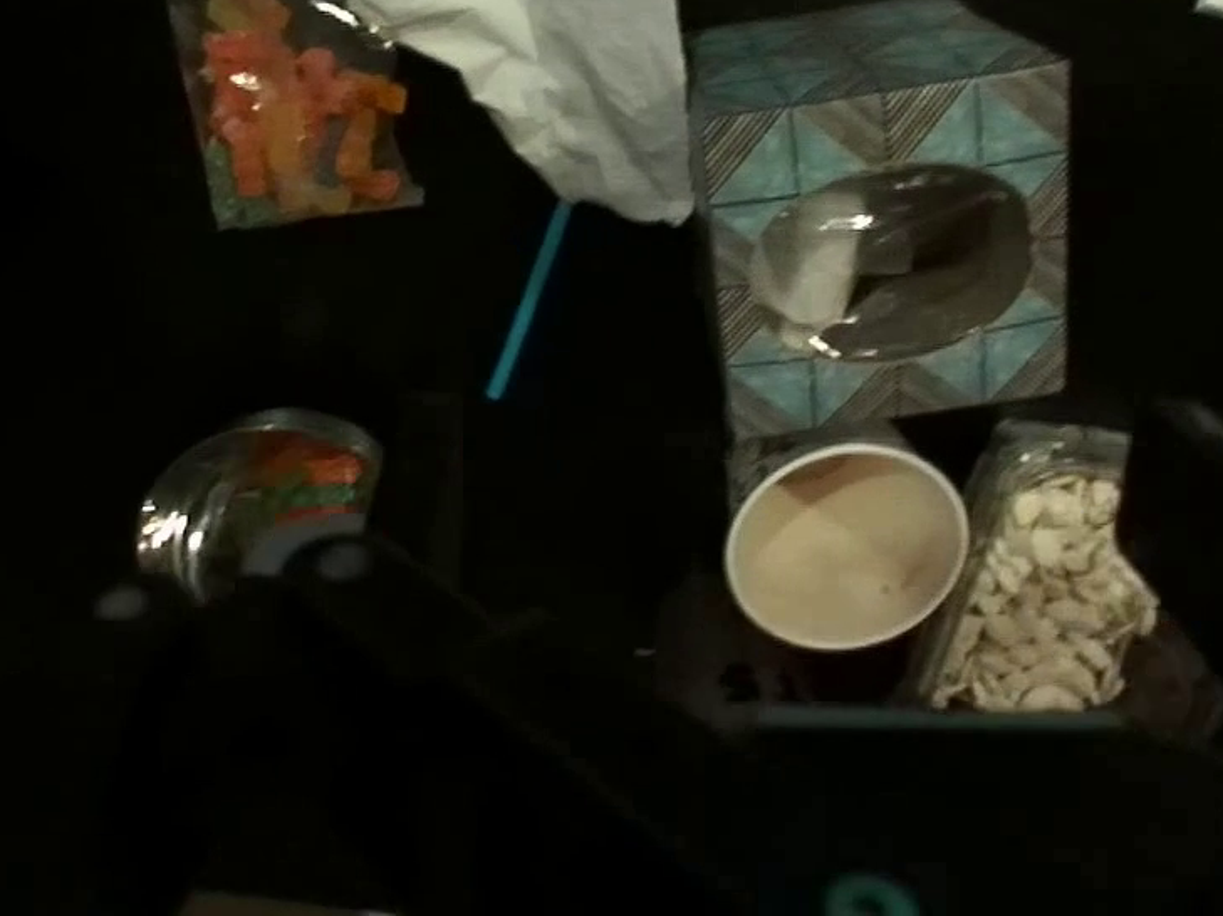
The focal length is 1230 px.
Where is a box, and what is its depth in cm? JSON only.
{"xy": [889, 83], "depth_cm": 37.1}
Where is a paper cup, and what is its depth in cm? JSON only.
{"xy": [846, 549], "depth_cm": 48.9}
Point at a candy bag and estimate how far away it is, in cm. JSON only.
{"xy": [294, 96], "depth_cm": 47.6}
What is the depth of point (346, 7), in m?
0.468
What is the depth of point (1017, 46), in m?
0.382
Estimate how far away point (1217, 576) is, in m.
0.137
